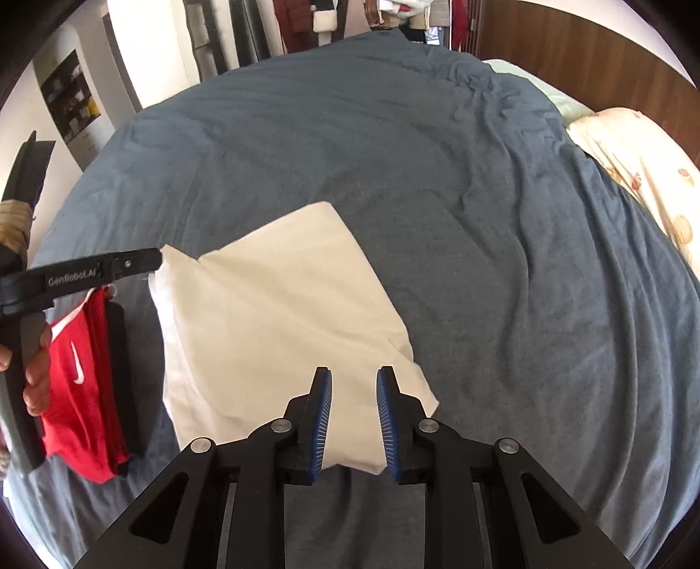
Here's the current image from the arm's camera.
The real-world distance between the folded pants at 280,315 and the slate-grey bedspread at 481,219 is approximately 0.24 meters.
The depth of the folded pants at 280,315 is 0.21 meters.
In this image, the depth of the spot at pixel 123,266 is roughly 0.14 meters.
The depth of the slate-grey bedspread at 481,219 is 0.27 meters.
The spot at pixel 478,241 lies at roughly 0.26 meters from the camera.
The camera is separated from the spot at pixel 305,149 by 0.36 meters.
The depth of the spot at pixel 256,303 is 0.21 meters.
